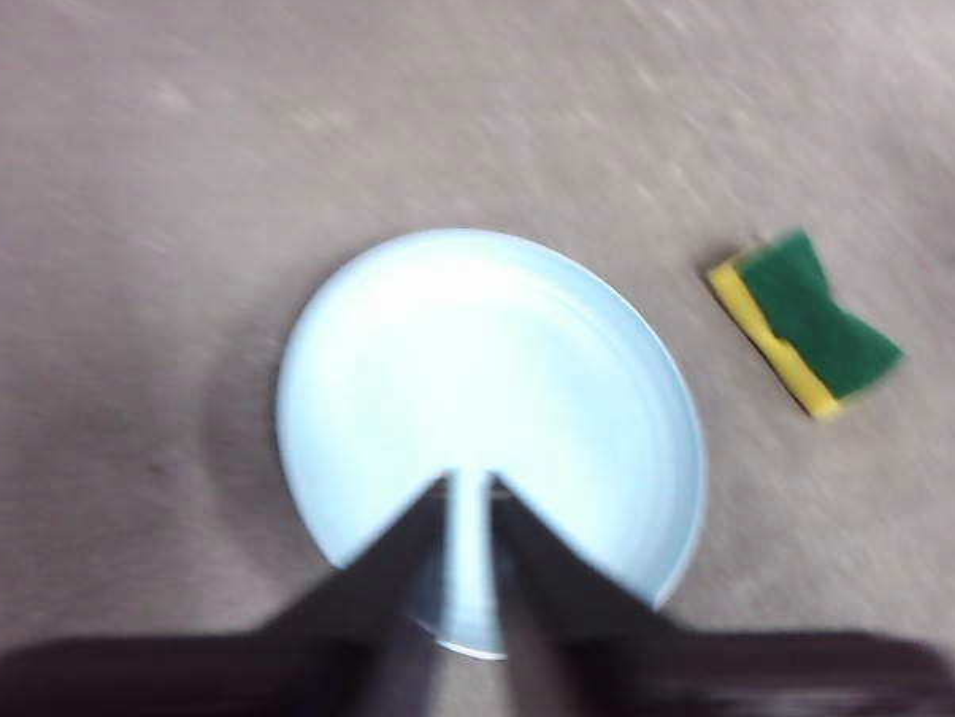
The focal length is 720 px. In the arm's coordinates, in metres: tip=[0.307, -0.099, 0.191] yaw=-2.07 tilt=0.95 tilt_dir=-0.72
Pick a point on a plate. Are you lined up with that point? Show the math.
Plate: pixel (465, 352)
Going straight down, the gripper lands at: (331, 656)
Offset right in the picture ≈ 0.050 m
Offset up in the picture ≈ 0.141 m
Picture right, in the arm's axes = (cos(yaw), sin(yaw)) = (cos(-2.07), sin(-2.07)) = (-0.479, -0.878)
Picture up, in the arm's axes = (-sin(yaw), cos(yaw)) = (0.878, -0.479)
Move = offset right × picture right + offset up × picture up = 0.050 × (-0.479, -0.878) + 0.141 × (0.878, -0.479) = (0.100, -0.111) m
Goal = tip + move = (0.307, -0.099) + (0.100, -0.111) = (0.407, -0.210) m
Length of the move = √(0.100² + (-0.111)²) = 0.149 m
Lined up (within 0.02 m)? 0.149 ≥ 0.02, so no
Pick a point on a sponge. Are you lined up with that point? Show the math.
Sponge: pixel (822, 349)
Going straight down, the gripper lands at: (331, 656)
Offset right in the picture ≈ 0.258 m
Offset up in the picture ≈ 0.170 m
Picture right, in the arm's axes = (cos(yaw), sin(yaw)) = (cos(-2.07), sin(-2.07)) = (-0.479, -0.878)
Picture up, in the arm's axes = (-sin(yaw), cos(yaw)) = (0.878, -0.479)
Move = offset right × picture right + offset up × picture up = 0.258 × (-0.479, -0.878) + 0.170 × (0.878, -0.479) = (0.026, -0.308) m
Goal = tip + move = (0.307, -0.099) + (0.026, -0.308) = (0.333, -0.407) m
Length of the move = √(0.026² + (-0.308)²) = 0.309 m
Lined up (within 0.02 m)? 0.309 ≥ 0.02, so no
